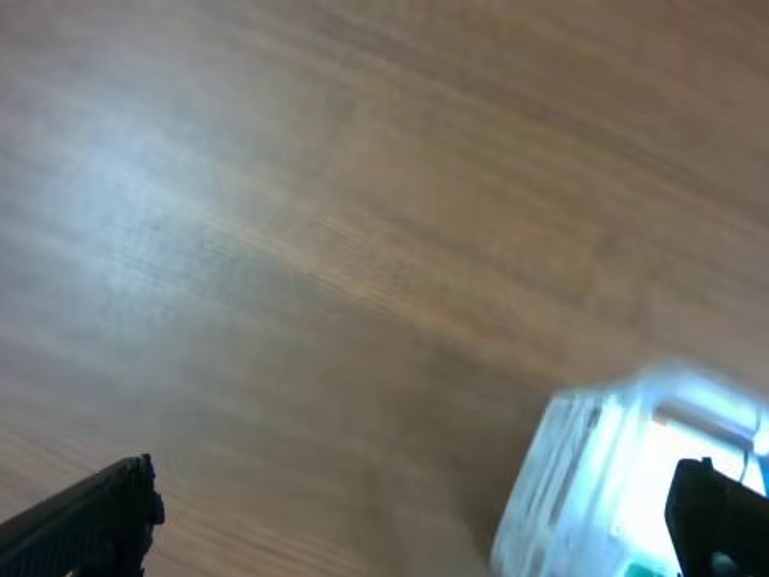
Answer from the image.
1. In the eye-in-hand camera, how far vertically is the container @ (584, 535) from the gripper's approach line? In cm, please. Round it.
Down by 11 cm.
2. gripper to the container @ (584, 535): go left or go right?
Right.
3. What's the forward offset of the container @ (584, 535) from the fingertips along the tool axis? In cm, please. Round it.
Roughly 8 cm.
